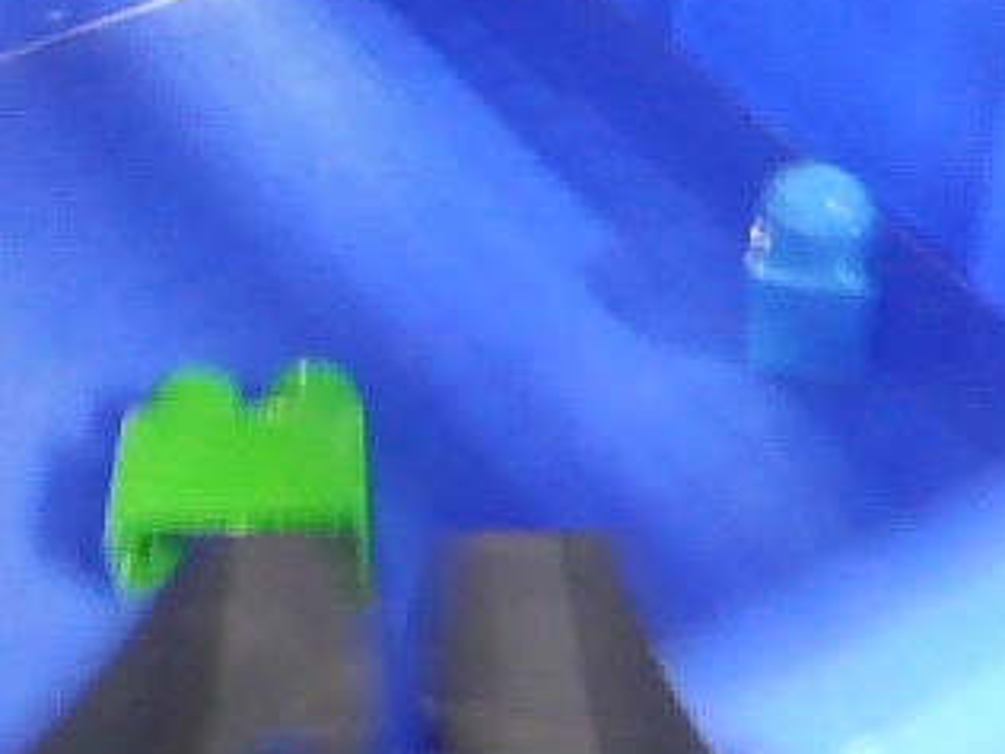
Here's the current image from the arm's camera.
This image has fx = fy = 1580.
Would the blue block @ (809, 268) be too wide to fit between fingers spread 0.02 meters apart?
Yes
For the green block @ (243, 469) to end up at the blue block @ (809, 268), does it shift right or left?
right
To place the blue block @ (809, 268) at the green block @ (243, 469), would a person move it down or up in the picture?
down
